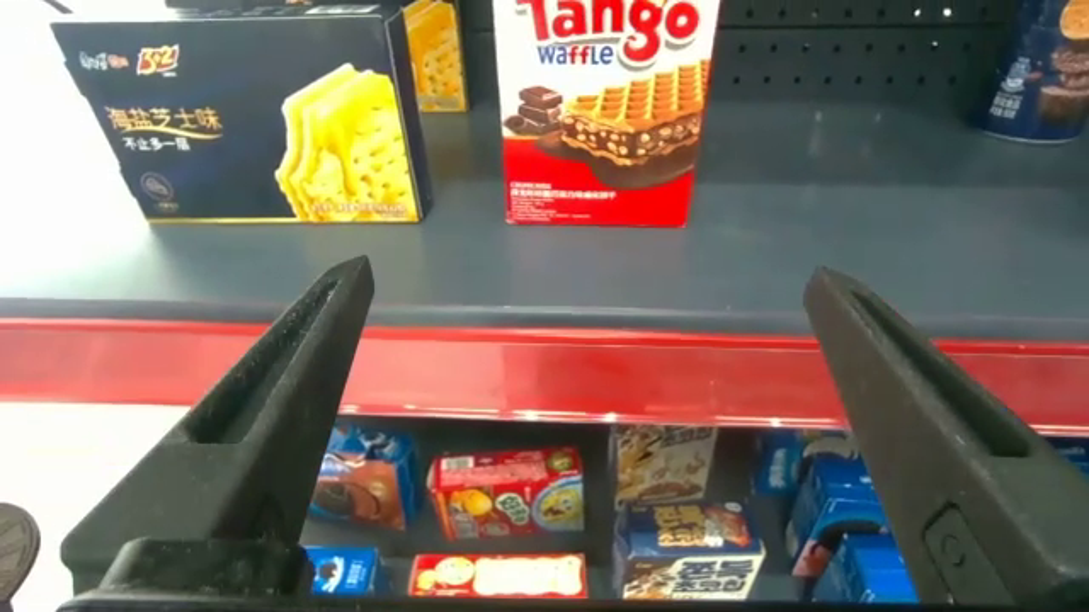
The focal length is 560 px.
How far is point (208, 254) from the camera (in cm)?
29.5
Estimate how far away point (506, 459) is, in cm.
57.9
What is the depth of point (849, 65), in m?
0.45
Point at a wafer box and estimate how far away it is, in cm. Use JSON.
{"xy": [604, 106], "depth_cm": 25.8}
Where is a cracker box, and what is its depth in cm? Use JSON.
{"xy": [256, 116], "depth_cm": 27.5}
